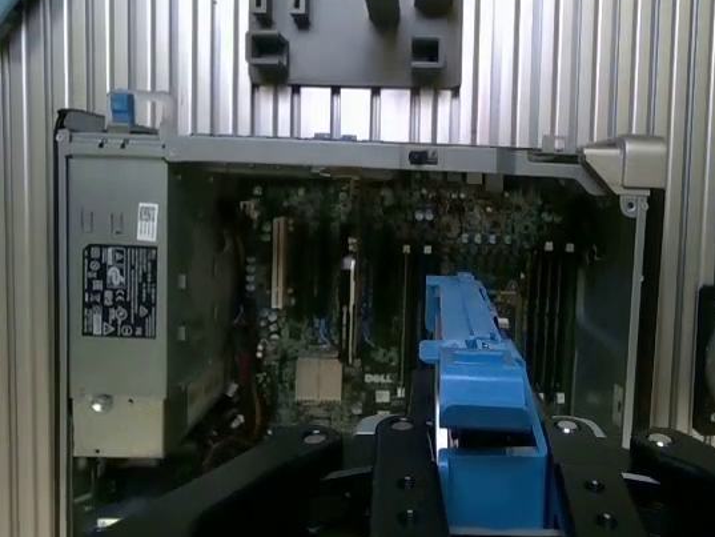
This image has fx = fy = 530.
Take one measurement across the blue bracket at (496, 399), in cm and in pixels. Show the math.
Real span ≈ 2.2 cm
Edge pixels: (438, 409), (533, 394)
Span in pixels = √((533 − 438)² + (409 − 394)²) = 96 px
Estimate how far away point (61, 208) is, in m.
0.35
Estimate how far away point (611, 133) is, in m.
0.53
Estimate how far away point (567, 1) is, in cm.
52.5
